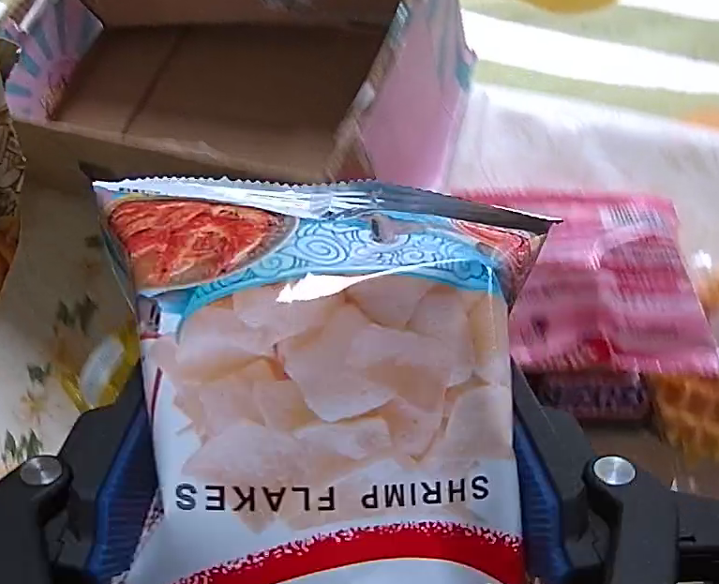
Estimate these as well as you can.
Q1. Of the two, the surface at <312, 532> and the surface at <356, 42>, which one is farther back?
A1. the surface at <356, 42>

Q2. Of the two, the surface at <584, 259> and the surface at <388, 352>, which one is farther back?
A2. the surface at <584, 259>

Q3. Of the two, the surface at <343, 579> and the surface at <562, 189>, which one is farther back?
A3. the surface at <562, 189>

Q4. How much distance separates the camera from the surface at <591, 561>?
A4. 6.9 cm

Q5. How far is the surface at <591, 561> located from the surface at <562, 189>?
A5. 25.5 cm

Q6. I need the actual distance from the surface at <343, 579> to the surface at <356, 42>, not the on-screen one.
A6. 34.2 cm

